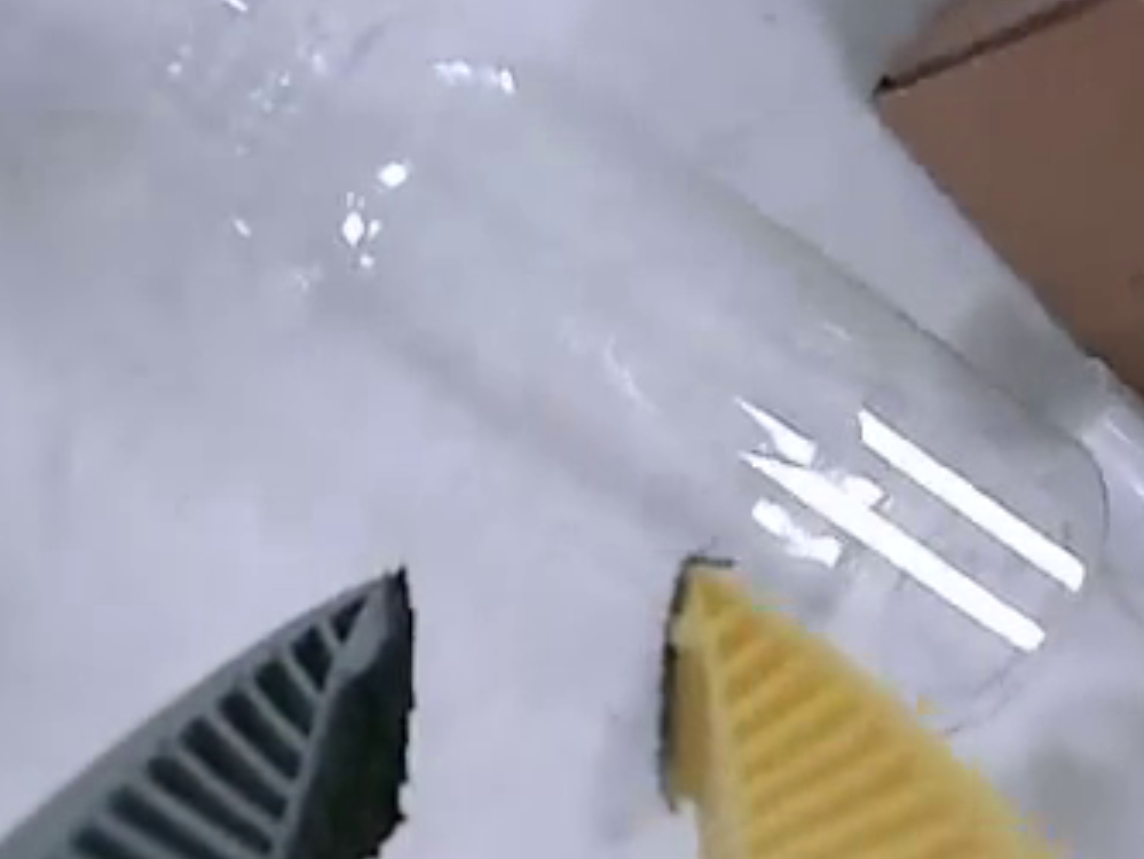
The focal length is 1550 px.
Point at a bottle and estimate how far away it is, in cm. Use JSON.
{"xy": [606, 297], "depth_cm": 19.6}
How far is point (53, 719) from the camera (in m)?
0.167
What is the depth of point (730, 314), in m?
0.202
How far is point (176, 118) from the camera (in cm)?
18.0
